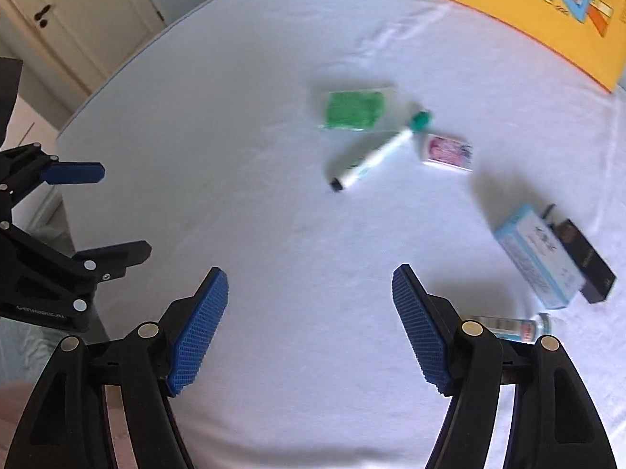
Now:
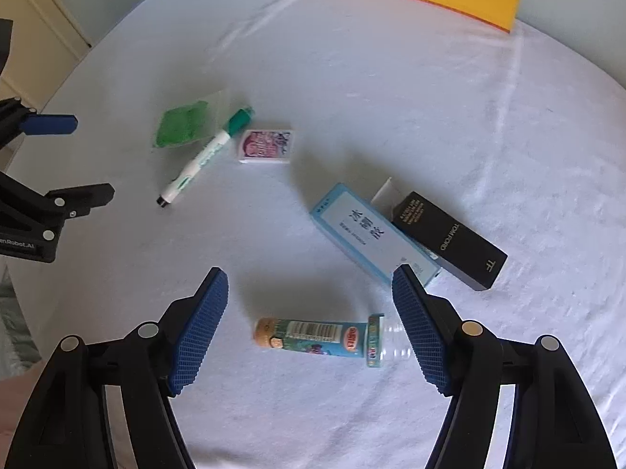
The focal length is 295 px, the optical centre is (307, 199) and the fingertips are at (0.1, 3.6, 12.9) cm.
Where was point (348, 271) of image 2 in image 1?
[513, 276]
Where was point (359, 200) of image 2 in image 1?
[539, 219]
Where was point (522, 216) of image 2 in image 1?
[618, 251]
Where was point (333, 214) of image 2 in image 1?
[523, 227]
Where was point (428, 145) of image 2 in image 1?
[566, 182]
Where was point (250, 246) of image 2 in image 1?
[434, 245]
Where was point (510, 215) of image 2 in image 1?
[612, 249]
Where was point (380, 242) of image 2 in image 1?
[553, 255]
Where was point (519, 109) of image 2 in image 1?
[619, 165]
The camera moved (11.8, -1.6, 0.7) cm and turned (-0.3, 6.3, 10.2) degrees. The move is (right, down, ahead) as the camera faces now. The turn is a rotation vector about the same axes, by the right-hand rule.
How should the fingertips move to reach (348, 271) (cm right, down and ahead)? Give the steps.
In image 1: (513, 276)
Lens distortion: too large to triangulate
Depth by eye ≈ 18.7 cm
Right of the camera ≈ 2.7 cm
Down from the camera ≈ 4.7 cm
From the fingertips = (right, down, depth) − fingertips = (2.7, 4.7, 18.7) − (0.1, 3.6, 12.9) = (2.6, 1.1, 5.8) cm
Would the fingertips close on that exact spot? no
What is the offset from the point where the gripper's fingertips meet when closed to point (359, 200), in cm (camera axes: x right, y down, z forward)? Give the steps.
In image 1: (539, 219)
Lens distortion: too large to triangulate
Depth by eye ≈ 17.6 cm
Right of the camera = (x − centre x) × depth / focal length = (359 − 307) × 17.6 / 295 = 3.1 cm
Down from the camera = (y − centre y) × depth / focal length = (200 − 199) × 17.6 / 295 = 0.1 cm
From the fingertips = (right, down, depth) − fingertips = (3.1, 0.1, 17.6) − (0.1, 3.6, 12.9) = (3.0, -3.5, 4.7) cm
Would the fingertips close on that exact spot? no
